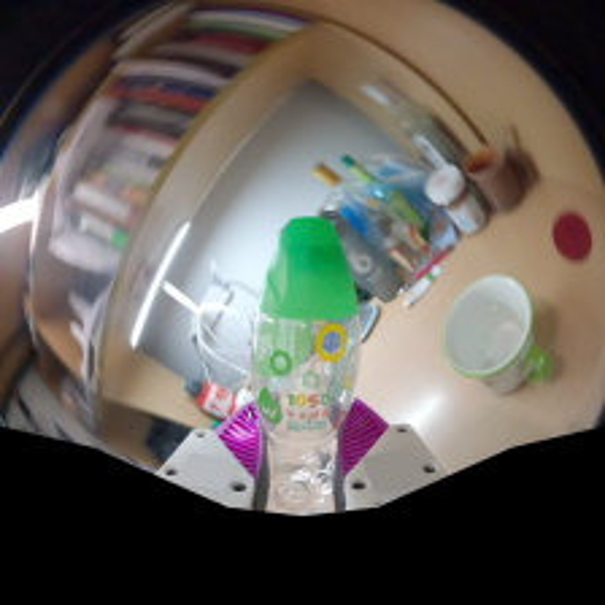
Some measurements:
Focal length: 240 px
What's the depth of the table seen at x=406, y=379 in this frame?
Answer: 312 millimeters
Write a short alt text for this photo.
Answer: A wide-angle gripper view of a clear bottle with a green cap in front of a cluttered desk with a mug and stationery.
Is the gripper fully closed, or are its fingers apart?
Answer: Apart, with a bottle between them
Along the viewing direction, how far away is point x=465, y=363?
Answer: 176 millimeters
Does point x=314, y=182 lie beyond 2000 millimeters of the camera?
Answer: no
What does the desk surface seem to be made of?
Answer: It seems to be made of light-coloured wood or a wood-look laminate.
